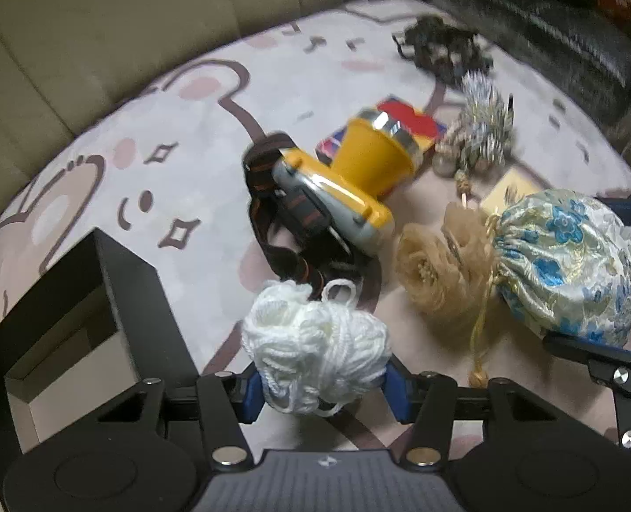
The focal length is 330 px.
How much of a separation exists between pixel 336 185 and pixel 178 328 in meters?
0.136

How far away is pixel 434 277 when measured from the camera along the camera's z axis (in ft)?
0.494

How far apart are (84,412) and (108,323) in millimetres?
75

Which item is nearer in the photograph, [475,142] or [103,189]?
[475,142]

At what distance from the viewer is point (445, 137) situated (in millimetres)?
214

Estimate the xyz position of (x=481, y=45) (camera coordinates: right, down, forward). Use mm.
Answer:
(209, -279, 322)

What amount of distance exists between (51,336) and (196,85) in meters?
0.289

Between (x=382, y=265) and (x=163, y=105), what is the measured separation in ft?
0.957

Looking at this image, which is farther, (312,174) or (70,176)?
(70,176)

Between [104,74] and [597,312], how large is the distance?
0.500 metres

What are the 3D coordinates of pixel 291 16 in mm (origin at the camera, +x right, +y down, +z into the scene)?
(-36, -336, 368)

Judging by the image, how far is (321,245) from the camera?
0.180 meters

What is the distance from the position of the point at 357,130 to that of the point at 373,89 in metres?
0.140

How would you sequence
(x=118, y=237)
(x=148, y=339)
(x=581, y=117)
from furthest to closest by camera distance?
(x=581, y=117) > (x=118, y=237) > (x=148, y=339)

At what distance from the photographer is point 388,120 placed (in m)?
0.172

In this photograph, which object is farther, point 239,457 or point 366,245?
point 366,245

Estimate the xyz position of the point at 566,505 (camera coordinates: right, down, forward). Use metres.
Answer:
(0.043, 0.042, 0.031)

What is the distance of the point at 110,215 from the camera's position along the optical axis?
0.255 meters

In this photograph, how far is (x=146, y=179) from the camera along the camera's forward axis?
0.265 meters

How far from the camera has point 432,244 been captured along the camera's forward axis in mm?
149

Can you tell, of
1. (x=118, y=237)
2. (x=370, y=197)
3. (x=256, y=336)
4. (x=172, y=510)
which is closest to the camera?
(x=172, y=510)

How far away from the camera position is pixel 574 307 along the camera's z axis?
0.112 meters

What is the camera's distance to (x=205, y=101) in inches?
11.80
